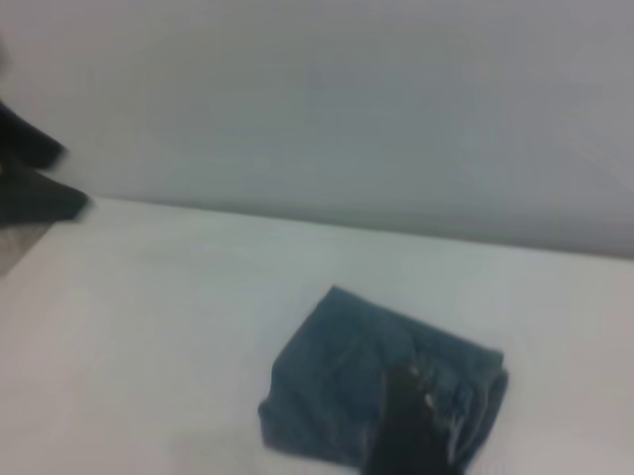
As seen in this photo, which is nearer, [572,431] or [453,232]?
[572,431]

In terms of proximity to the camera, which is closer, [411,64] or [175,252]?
[411,64]

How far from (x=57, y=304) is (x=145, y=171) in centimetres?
27.7

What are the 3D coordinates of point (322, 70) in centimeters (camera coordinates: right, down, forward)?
(1.5, -23.4, 81.8)

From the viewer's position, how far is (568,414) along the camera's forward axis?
68.6 cm

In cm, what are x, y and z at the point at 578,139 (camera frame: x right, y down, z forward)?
(33.9, -13.3, 77.4)

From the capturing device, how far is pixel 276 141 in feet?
3.111

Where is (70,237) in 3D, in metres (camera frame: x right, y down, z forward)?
(-0.454, -0.010, 1.145)

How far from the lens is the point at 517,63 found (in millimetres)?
721

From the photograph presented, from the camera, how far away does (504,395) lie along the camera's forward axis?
719 mm

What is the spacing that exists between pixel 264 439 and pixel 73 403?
30.2 centimetres

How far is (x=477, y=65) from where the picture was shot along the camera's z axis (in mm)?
740

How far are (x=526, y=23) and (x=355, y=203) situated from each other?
1.323ft

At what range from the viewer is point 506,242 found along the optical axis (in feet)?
3.138

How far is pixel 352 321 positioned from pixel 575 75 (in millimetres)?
416

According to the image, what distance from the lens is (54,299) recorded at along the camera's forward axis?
1032mm

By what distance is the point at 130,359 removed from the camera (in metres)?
0.897

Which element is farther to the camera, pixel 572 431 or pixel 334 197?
pixel 334 197

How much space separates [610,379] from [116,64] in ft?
2.630

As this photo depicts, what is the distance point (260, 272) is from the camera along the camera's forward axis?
96.3 centimetres

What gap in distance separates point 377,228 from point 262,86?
316mm
